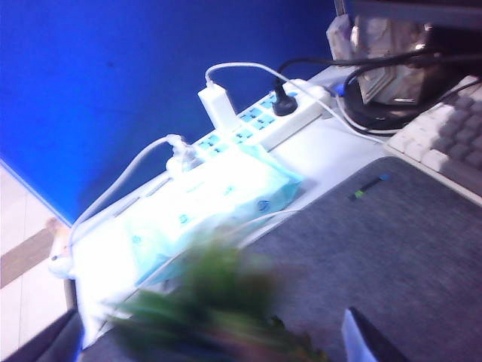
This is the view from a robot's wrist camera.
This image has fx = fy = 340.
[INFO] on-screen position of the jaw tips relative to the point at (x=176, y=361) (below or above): above
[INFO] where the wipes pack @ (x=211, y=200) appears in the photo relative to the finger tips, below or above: above
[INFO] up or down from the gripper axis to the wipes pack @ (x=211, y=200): down
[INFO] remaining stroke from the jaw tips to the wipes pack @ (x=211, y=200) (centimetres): 28.0
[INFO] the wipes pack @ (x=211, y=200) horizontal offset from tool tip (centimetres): 3.9 left
